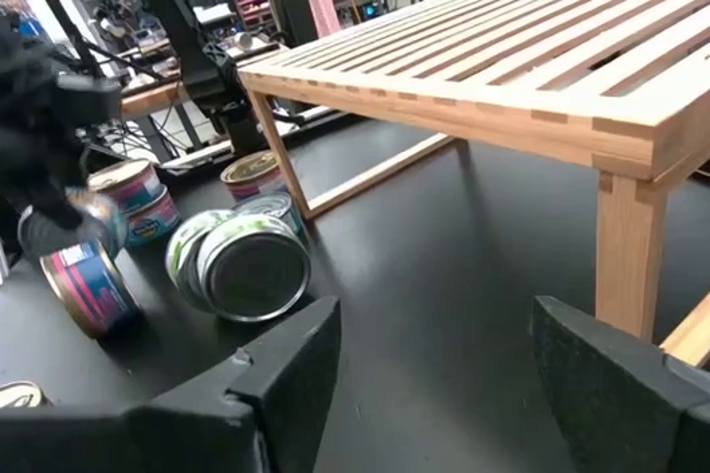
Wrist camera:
Q: need width of the silver-lidded tin seen at [252, 255]
Reply in plain English.
A: The breadth of the silver-lidded tin seen at [252, 255] is about 8.5 centimeters.
Q: Depth of the silver-lidded tin seen at [252, 255] from the viewer? Reply in plain English.
A: Measured from the camera, the silver-lidded tin seen at [252, 255] is 33.5 centimeters away.
